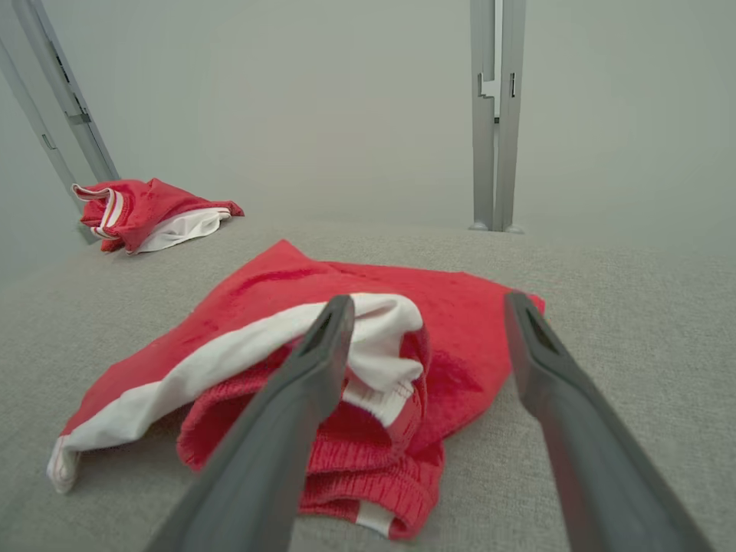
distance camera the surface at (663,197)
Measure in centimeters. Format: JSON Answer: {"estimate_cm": 54.8}
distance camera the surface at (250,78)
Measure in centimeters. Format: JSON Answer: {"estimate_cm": 78.1}
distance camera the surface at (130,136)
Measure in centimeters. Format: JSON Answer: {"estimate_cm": 100.8}
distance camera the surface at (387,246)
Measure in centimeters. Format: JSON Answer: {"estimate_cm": 40.0}
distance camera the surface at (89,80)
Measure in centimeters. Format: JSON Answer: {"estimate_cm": 96.6}
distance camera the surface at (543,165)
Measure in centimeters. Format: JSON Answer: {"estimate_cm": 61.2}
